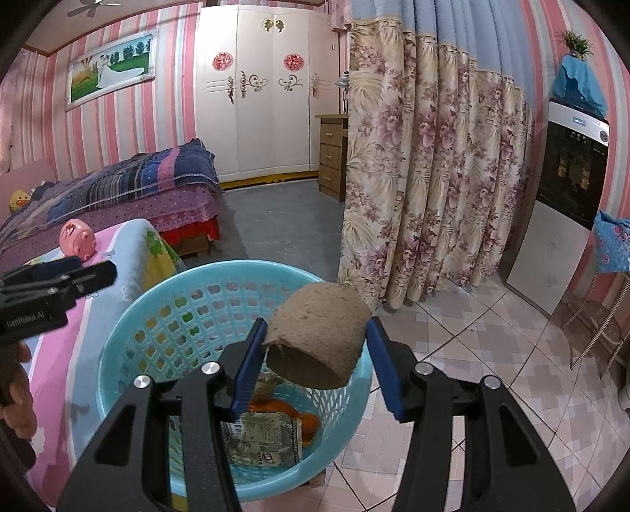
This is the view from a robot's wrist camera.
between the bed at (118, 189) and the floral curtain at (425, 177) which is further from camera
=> The bed.
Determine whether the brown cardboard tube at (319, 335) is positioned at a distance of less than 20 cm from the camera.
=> Yes.
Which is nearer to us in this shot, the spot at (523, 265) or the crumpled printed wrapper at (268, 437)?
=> The crumpled printed wrapper at (268, 437).
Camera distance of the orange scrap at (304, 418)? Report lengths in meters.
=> About 0.299 m.
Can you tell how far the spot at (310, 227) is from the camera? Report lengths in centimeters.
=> About 157.2 cm.
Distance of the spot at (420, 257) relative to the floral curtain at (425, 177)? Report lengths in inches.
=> About 11.0 in.
